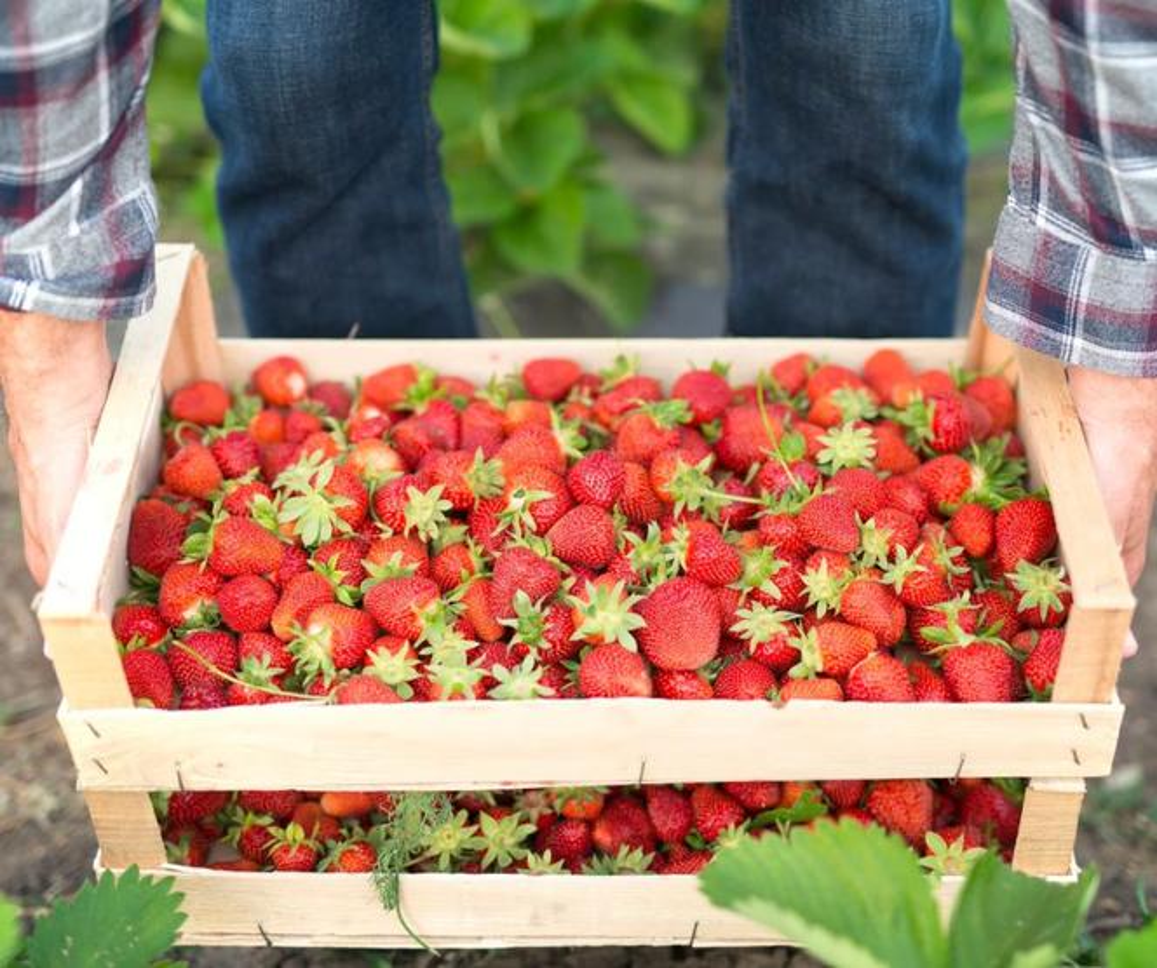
**Question:** Give me a length estimate for the wooden plank @ column 575, row 744.
**Answer:** 48.8 centimeters

**Question:** Looking at the picture, what's the actual width of the strawberry @ column 680, row 624?
**Answer:** 4.1 centimeters

**Question:** Is the green leaf in foreground @ column 1016, row 916's width under 8.1 centimeters?
**Answer:** Yes

**Question:** How long is the pile of strawberry @ column 595, row 538 in actual size?
**Answer:** 46.4 centimeters

